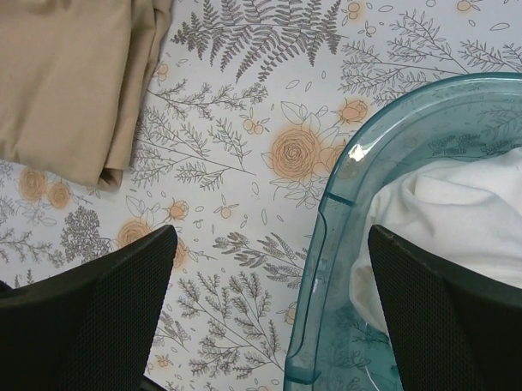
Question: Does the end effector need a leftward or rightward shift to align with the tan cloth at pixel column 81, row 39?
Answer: Going by the photo, left.

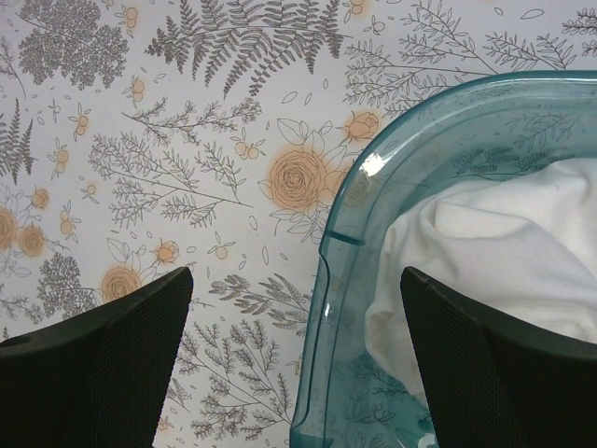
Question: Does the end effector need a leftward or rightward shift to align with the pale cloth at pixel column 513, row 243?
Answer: Going by the photo, right.

